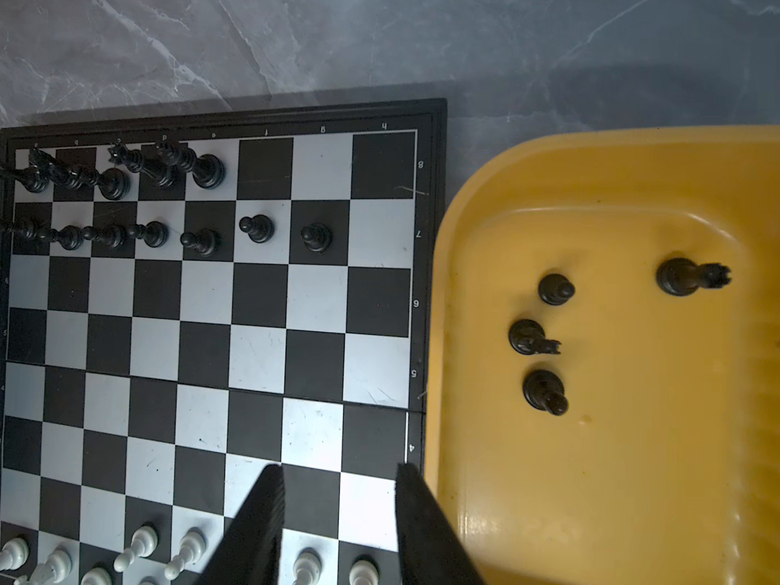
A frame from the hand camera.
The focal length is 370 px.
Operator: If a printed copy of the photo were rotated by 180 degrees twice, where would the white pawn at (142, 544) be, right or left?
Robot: left
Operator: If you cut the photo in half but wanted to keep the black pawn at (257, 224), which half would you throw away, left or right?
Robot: right
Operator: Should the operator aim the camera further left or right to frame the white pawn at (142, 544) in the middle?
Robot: left
